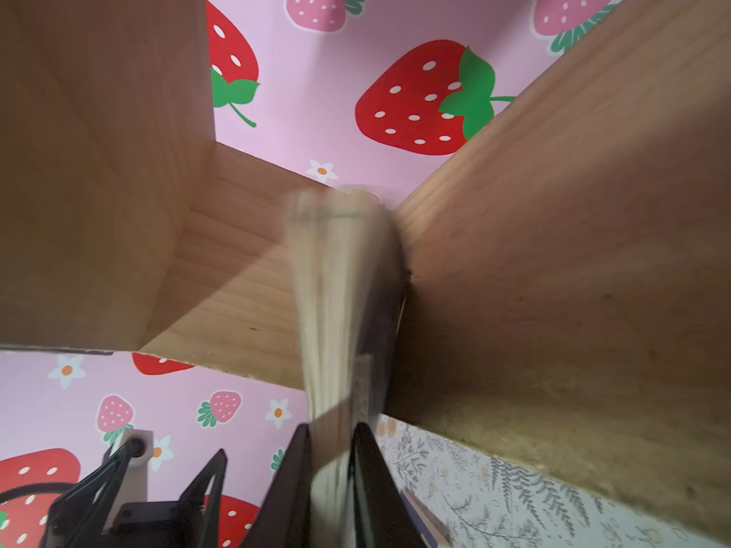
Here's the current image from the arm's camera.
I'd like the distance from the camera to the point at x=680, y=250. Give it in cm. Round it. 11 centimeters
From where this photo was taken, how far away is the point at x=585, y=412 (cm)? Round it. 12 centimeters
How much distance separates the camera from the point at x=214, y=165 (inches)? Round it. 11 inches
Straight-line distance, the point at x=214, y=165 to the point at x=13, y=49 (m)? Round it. 0.24 meters
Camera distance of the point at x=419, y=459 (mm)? 542 millimeters
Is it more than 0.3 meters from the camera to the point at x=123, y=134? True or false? false
